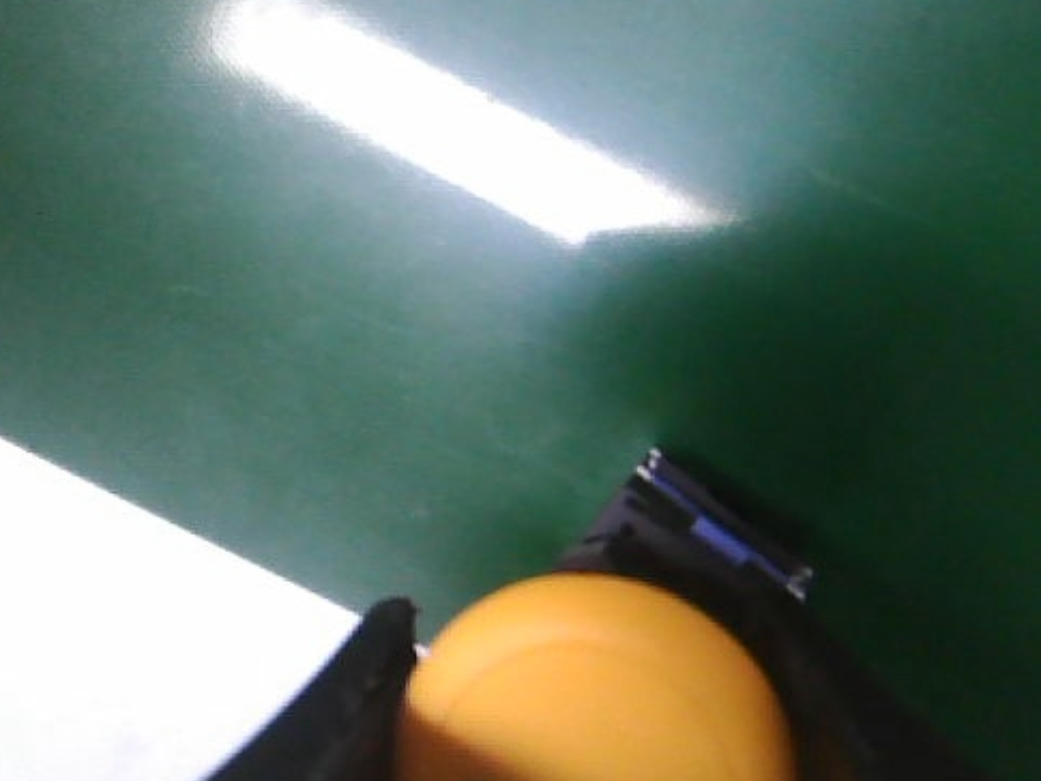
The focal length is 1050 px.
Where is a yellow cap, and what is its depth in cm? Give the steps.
Location: (597, 771)
Opposite edges: (398, 752), (790, 752)
Apparent span = 790 - 398 = 392 px
True span ~ 3.6 cm
Depth = focal length * true span / apparent span = 1050 * 3.6 / 392 = 9.6 cm
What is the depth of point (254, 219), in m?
0.173
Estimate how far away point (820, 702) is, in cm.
9.2
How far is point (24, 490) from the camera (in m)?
0.260
